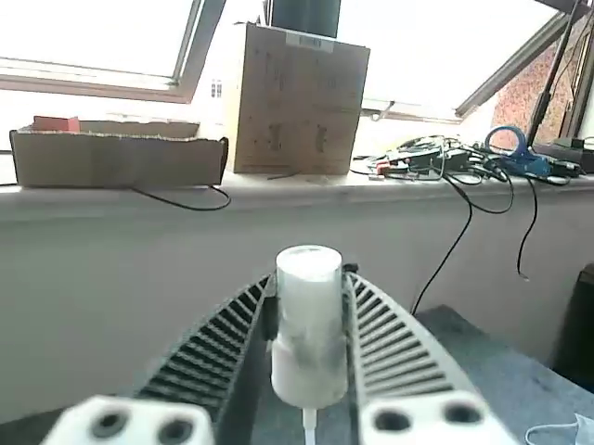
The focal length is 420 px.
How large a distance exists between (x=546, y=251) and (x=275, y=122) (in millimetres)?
741

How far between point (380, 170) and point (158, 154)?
14.30 inches

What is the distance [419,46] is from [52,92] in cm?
82.5

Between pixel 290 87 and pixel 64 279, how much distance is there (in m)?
0.342

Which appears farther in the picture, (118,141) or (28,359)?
(28,359)

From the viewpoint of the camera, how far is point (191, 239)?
19.65 inches

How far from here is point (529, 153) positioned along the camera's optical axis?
829 millimetres

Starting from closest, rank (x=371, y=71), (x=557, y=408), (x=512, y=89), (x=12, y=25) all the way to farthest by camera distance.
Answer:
(x=557, y=408) < (x=12, y=25) < (x=371, y=71) < (x=512, y=89)

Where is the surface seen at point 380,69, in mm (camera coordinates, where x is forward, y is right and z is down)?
(1077, 213, -390)

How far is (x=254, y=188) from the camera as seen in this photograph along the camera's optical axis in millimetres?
502

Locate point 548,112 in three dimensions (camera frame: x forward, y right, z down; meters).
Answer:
(1.143, 0.683, -0.298)

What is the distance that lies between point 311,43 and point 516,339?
86.2 cm

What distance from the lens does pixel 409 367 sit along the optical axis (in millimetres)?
90

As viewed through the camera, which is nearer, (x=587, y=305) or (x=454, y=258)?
(x=454, y=258)

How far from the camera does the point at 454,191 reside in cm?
69.1

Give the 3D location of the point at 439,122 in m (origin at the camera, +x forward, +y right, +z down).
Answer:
(1.305, 0.442, -0.309)

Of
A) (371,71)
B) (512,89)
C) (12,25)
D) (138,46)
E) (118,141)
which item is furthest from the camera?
(512,89)

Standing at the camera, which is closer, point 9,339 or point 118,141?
point 118,141

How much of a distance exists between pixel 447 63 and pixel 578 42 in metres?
0.321

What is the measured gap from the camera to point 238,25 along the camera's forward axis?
503mm

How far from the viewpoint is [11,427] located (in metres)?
0.448

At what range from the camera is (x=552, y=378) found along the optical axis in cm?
65.0

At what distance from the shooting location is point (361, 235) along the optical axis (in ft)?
2.101
